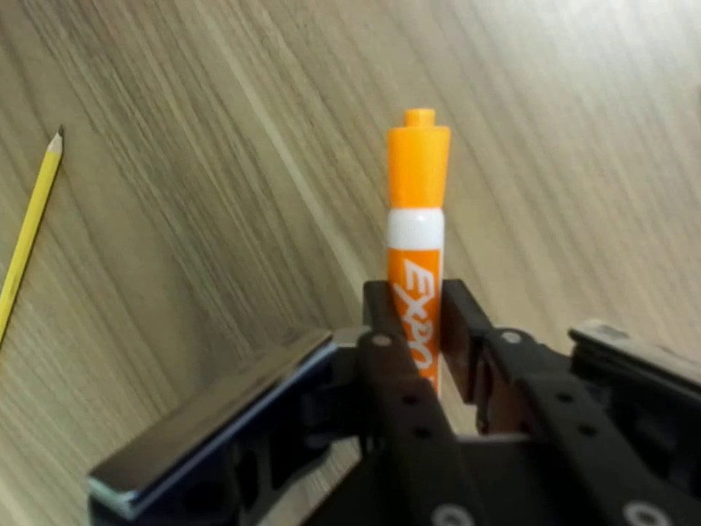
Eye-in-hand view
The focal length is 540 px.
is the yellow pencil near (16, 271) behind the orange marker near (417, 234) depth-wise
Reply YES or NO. YES
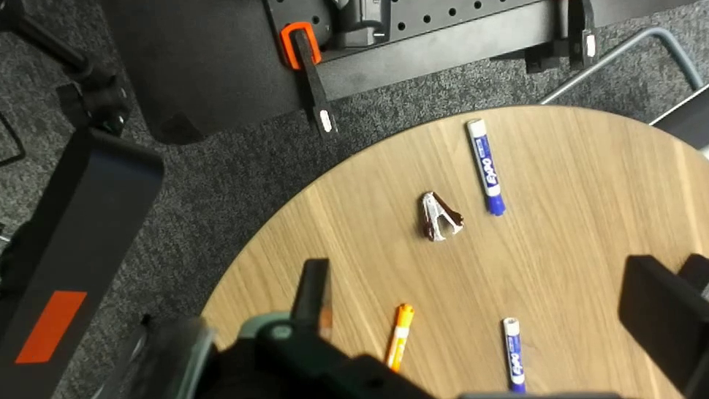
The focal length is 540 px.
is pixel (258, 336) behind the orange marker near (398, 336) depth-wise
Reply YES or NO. NO
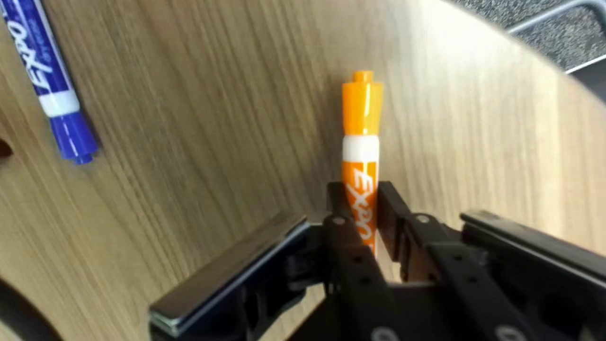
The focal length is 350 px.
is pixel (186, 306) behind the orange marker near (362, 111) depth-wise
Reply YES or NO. NO
